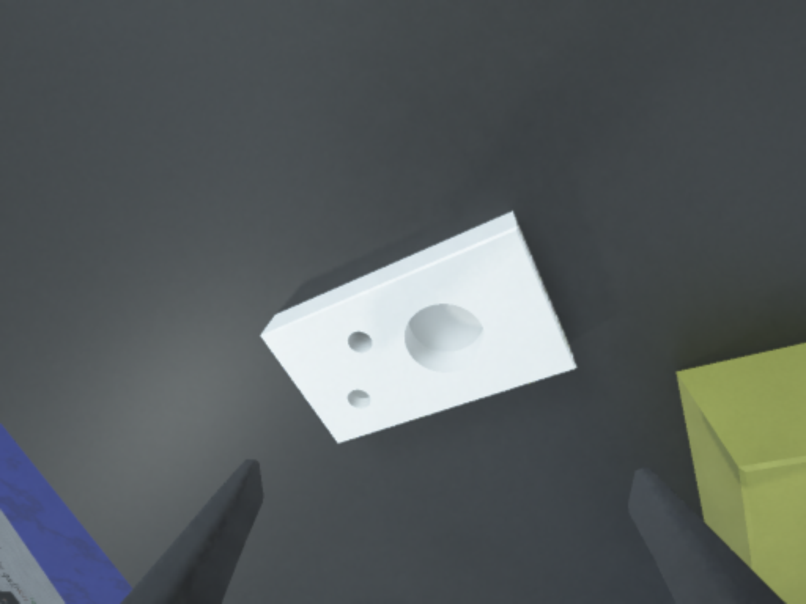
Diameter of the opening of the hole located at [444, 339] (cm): 2.0 centimeters
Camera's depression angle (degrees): 61 deg
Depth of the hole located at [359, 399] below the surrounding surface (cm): 0.4 centimeters
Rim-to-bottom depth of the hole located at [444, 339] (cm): 1.0 centimeters
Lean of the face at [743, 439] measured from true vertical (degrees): 0 deg
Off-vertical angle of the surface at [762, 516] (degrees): 90 deg
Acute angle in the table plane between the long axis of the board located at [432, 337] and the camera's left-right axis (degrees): 27 deg
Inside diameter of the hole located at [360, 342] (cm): 0.6 centimeters
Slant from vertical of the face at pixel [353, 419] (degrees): 90 deg
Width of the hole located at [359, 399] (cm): 0.7 centimeters
